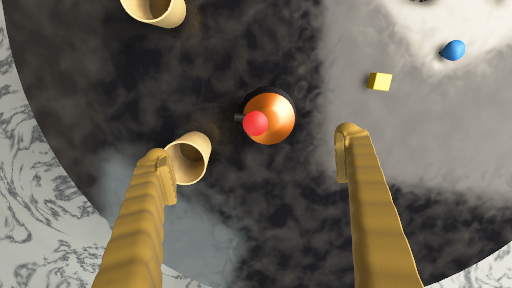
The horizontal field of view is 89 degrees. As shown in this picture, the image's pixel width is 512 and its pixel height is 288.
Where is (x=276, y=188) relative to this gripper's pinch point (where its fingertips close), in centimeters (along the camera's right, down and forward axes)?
(4.2, 7.5, 27.3)

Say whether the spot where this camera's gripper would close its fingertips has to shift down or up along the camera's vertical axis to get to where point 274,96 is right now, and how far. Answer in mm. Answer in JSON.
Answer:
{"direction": "up", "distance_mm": 85}

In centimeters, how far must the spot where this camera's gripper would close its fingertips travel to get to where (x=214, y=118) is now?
25.1

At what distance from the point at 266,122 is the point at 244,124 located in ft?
0.102

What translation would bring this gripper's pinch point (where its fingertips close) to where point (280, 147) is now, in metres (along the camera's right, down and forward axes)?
(0.048, -0.005, 0.251)

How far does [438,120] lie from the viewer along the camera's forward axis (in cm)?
47.5

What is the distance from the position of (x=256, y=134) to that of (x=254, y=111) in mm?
33

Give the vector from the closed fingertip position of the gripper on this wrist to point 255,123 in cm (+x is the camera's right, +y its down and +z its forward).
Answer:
(0.2, -4.0, 13.0)

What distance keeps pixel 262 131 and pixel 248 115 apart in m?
0.030

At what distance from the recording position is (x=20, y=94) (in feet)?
3.872

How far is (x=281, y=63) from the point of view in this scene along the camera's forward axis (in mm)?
444

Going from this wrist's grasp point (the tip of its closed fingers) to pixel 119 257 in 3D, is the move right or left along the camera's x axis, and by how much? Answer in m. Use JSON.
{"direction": "left", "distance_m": 0.051}

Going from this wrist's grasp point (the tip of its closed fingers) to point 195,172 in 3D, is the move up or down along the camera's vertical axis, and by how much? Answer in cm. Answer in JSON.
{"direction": "down", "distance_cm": 3.6}

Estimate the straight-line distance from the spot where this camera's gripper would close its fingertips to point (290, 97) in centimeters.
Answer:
25.3

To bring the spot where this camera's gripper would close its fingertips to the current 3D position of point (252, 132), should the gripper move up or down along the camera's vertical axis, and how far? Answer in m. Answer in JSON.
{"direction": "up", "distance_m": 0.027}

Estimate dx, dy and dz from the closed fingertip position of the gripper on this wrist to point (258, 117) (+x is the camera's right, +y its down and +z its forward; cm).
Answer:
(0.6, -4.8, 12.9)

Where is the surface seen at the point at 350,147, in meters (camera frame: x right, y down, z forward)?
(0.066, 0.002, 0.183)

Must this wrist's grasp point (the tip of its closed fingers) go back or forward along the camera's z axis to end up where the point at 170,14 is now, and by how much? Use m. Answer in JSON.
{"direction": "forward", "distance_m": 0.116}

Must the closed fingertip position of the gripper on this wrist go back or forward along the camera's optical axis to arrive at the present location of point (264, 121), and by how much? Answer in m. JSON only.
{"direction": "forward", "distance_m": 0.133}

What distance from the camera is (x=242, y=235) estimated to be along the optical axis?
534 mm
